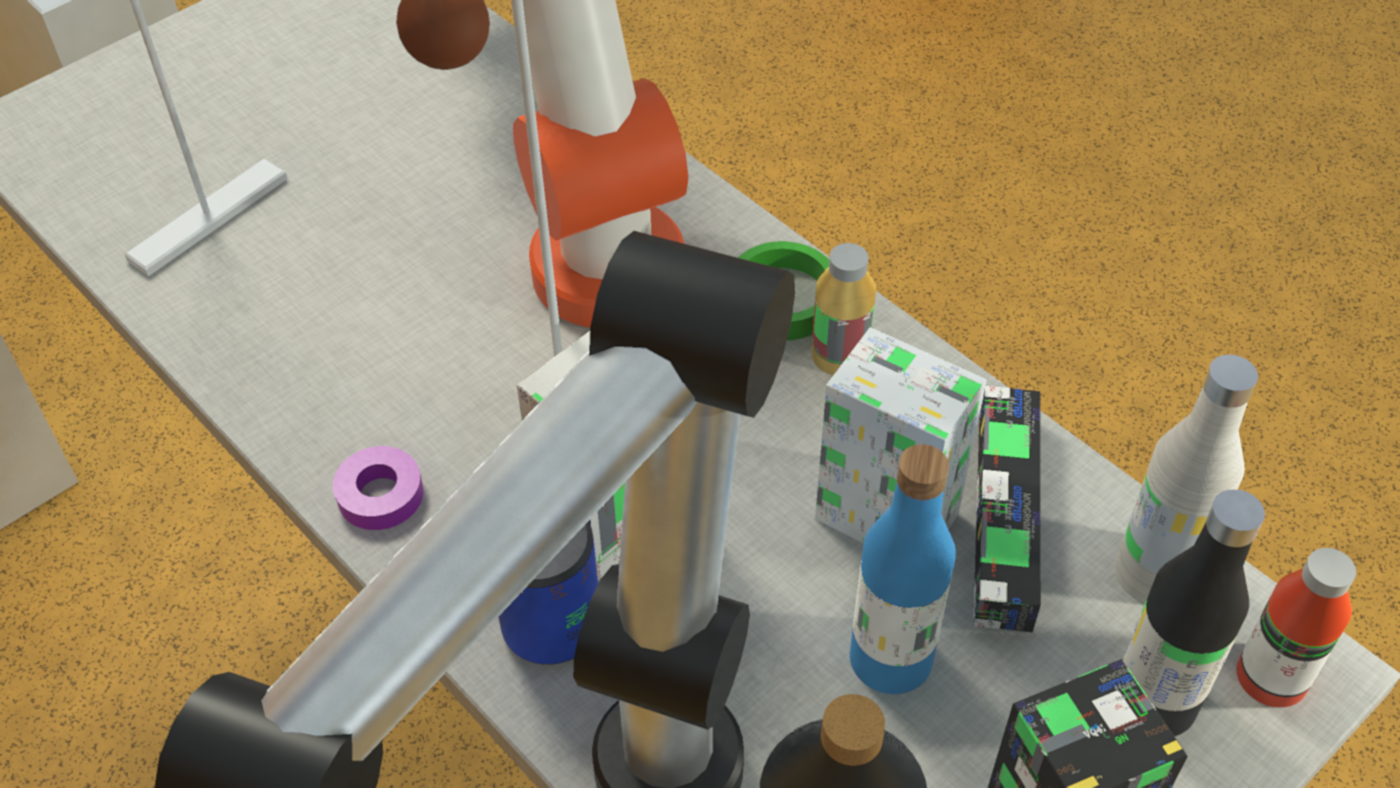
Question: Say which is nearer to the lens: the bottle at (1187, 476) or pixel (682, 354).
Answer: pixel (682, 354)

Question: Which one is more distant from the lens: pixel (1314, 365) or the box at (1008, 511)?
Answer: pixel (1314, 365)

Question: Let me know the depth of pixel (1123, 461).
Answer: about 2325 millimetres

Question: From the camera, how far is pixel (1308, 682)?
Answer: about 1084 millimetres

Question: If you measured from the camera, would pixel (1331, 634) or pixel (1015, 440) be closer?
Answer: pixel (1331, 634)

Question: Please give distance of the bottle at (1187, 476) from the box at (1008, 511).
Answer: about 156 millimetres

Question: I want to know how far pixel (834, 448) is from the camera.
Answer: about 1133 millimetres

